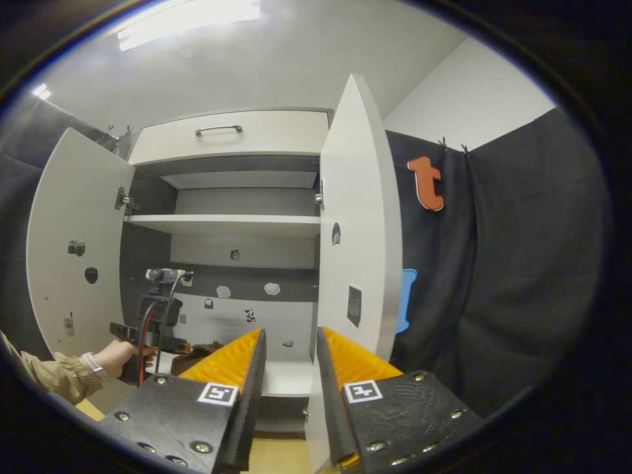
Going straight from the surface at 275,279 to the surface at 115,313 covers 49.4 cm.
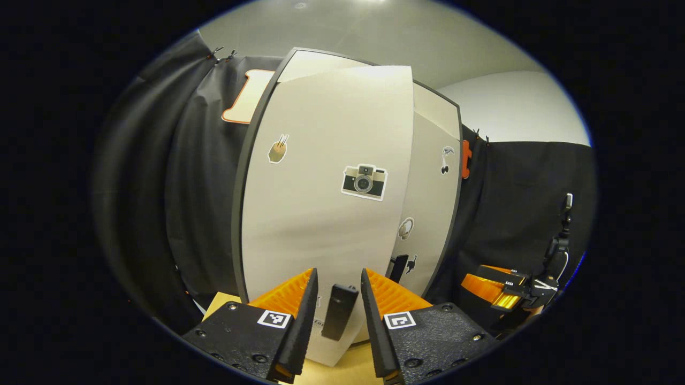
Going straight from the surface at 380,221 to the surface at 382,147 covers 10.0 cm.
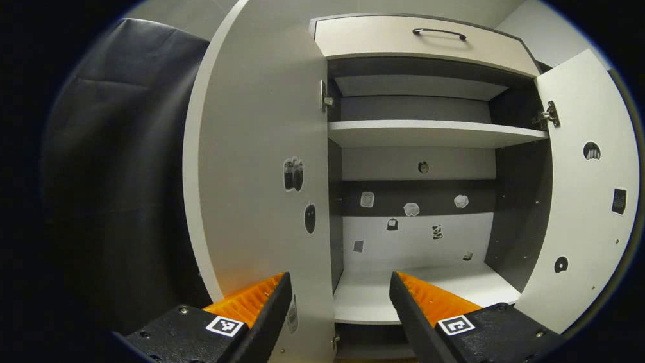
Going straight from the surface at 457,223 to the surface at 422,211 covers 12.6 cm.
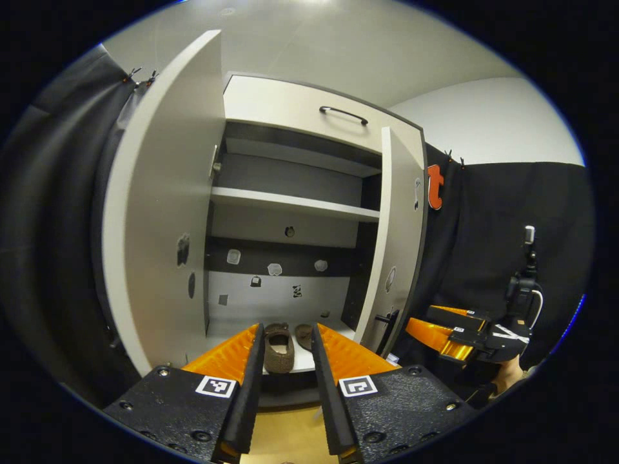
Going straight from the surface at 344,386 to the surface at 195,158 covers 26.2 cm.
